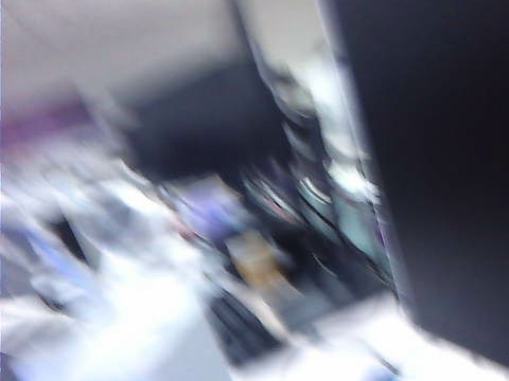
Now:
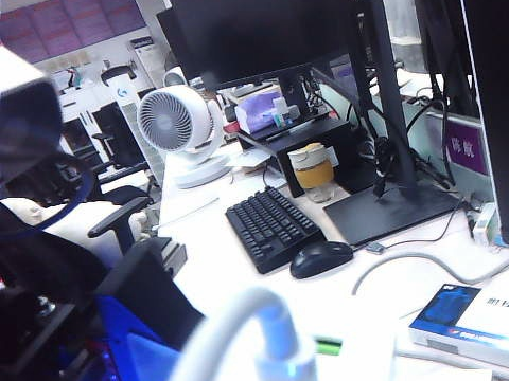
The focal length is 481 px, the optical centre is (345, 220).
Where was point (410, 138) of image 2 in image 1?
[346, 227]
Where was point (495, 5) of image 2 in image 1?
[380, 134]
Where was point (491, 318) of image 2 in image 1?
out of view
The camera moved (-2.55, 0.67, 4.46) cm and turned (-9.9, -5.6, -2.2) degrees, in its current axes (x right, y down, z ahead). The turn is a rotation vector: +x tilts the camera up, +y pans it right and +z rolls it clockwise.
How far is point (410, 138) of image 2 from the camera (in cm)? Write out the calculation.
In image 1: (346, 227)
Lens distortion: small
Without the rotation = (346, 227) rotated by (9.9, 5.6, 2.2) degrees = (395, 144)
Shift in x = 395 − 410 = -15 px
Pixels from centre = 395 − 345 = 50 px
Depth = (focal length × move right − pixels from centre × move ahead) ÷ shift = (481 × (-2.55) − 50 × 4.46) ÷ (-15) = (-1226.55 − 223) ÷ (-15) = -1449.55 ÷ (-15) = 96.6 cm
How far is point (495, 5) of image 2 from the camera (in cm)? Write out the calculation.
In image 1: (380, 134)
Lens distortion: small
Without the rotation = (380, 134) rotated by (9.9, 5.6, 2.2) degrees = (436, 45)
Shift in x = 436 − 495 = -59 px
Pixels from centre = 436 − 345 = 91 px
Depth = (focal length × move right − pixels from centre × move ahead) ÷ shift = (481 × (-2.55) − 91 × 4.46) ÷ (-59) = (-1226.55 − 405.86) ÷ (-59) = -1632.41 ÷ (-59) = 27.7 cm
